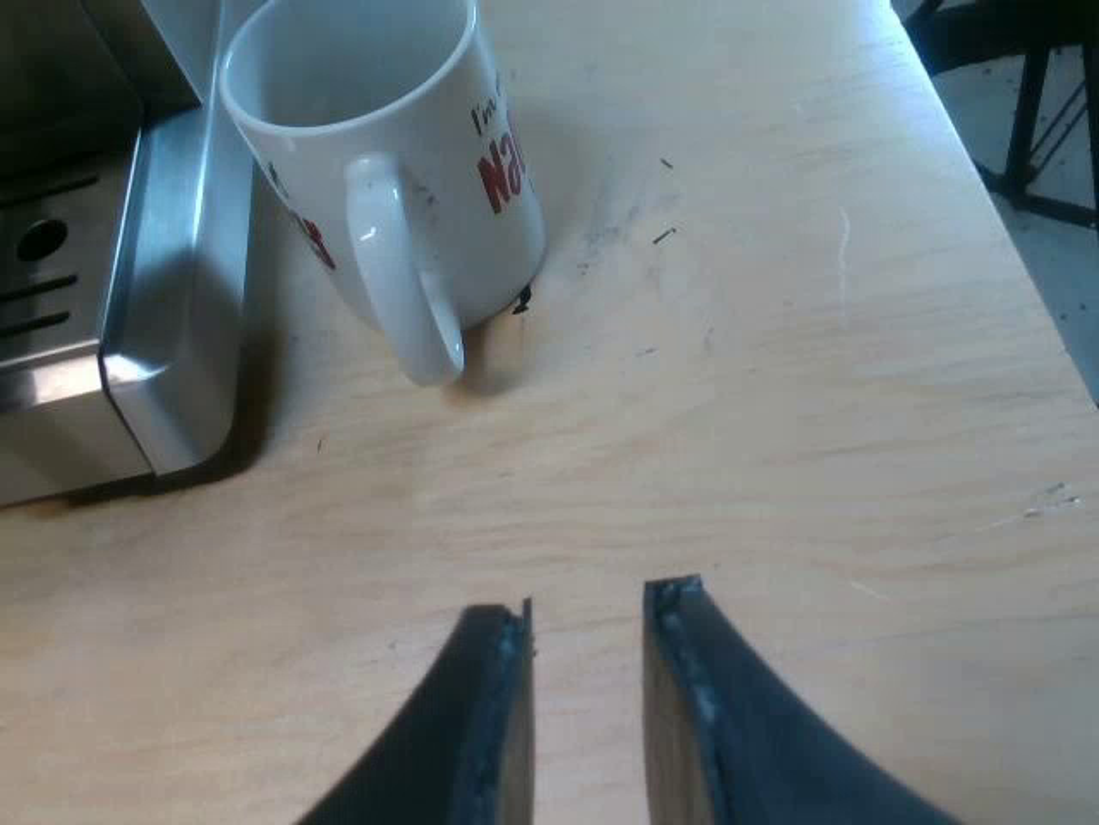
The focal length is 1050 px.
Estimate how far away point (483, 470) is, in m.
0.34
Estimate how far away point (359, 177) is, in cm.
30.0
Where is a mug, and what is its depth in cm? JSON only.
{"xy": [370, 155], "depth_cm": 30.1}
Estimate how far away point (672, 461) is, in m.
0.32
